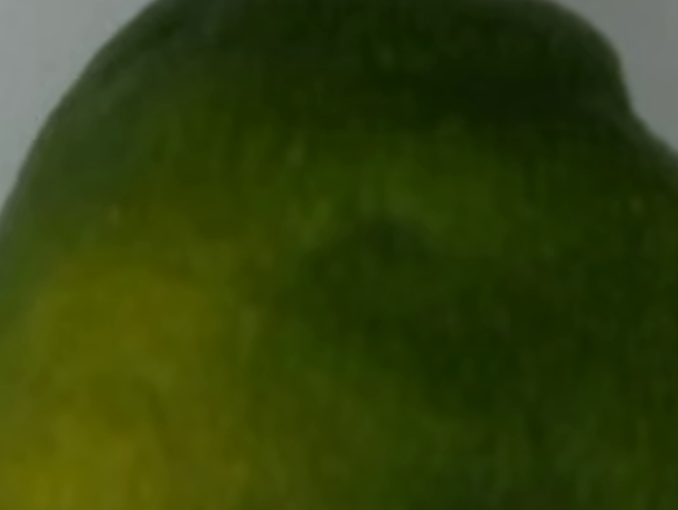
[INFO] viewer distance to the point at (x=417, y=503): 6.7 centimeters
[INFO] distance from the point at (x=163, y=435) to the point at (x=410, y=356): 1.2 centimeters
[INFO] estimated depth of the point at (x=163, y=435): 6.8 centimeters
